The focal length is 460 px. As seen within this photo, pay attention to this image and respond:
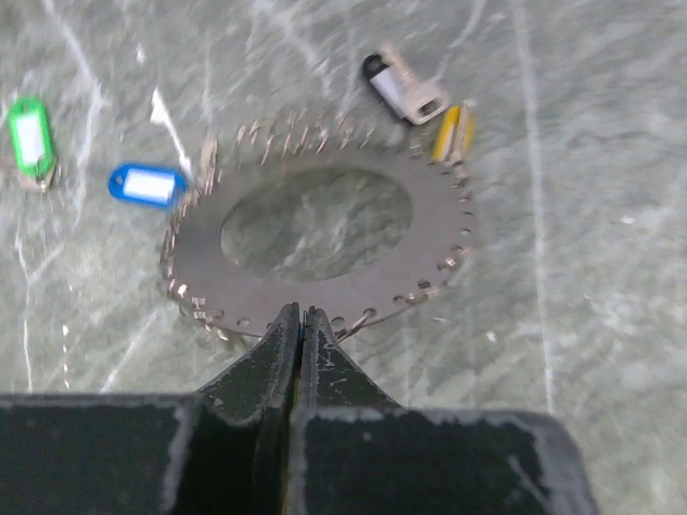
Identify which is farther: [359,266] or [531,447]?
[359,266]

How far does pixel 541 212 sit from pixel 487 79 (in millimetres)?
82

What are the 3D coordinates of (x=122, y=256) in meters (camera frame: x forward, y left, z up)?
(0.258, 0.126, 0.000)

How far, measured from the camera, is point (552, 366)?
0.826 ft

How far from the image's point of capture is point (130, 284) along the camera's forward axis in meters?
0.257

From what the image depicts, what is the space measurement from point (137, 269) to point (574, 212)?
24.6 cm

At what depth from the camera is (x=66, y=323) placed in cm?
25.5

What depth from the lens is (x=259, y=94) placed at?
266 mm

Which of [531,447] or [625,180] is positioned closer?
[531,447]

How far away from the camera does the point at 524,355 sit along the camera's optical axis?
0.252 metres

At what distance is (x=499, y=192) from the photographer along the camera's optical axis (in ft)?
0.855

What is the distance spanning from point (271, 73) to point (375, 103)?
0.207 feet

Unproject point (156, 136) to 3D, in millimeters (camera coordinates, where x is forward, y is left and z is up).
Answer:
(265, 109, 70)

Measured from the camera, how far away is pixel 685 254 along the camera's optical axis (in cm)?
25.7

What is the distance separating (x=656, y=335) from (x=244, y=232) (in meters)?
0.231

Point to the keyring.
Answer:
(200,252)

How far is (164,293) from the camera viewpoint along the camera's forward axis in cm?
25.6
